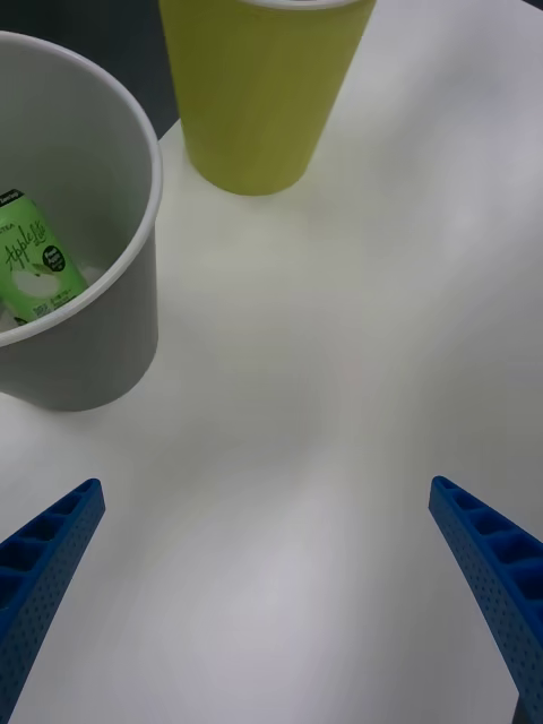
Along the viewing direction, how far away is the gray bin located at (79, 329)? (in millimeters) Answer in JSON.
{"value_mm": 242}
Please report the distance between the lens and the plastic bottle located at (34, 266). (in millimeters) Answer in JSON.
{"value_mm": 324}
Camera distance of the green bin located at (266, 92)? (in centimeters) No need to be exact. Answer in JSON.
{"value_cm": 39}
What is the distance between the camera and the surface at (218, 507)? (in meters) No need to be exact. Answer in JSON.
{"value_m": 0.41}
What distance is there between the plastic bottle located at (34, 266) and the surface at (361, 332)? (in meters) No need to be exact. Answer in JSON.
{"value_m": 0.32}
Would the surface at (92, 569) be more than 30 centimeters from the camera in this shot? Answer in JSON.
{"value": true}
